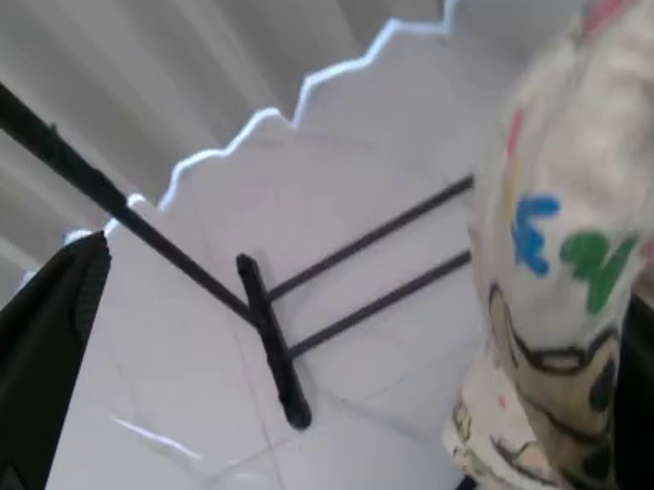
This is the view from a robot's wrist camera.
Q1. camera to the spot at pixel (141, 192) distance pls
Measure in millimeters. No need to be exact.
A1. 1358

Q2. Would you say the spot at pixel (119, 78) lies more than 520 mm from where the camera is? Yes or no?
A2. Yes.

Q3. Work out how far the spot at pixel (139, 475) is from the camera's viewpoint. Measure in millimeters. No need to be exact.
A3. 993

Q4. Work out how far the spot at pixel (423, 147) is from the camera's viewpoint. Measure in millimeters. No need to be exact.
A4. 1165

Q5. Depth-wise, which is further back, the spot at pixel (12, 111) or the spot at pixel (349, 441)?
A5. spot at pixel (349, 441)

Q6. Tell me how far into the scene the spot at pixel (369, 212) sits, measured from the camera. Measure in millimeters. No need to be exact.
A6. 1129

Q7. distance the spot at pixel (423, 147) and the spot at pixel (12, 111)
Measure in millimeters. No need to be exact.
A7. 815

Q8. What's the straight distance from the spot at pixel (139, 475) over to the spot at pixel (119, 78)? Measure in millimeters. No need to be exact.
A8. 858

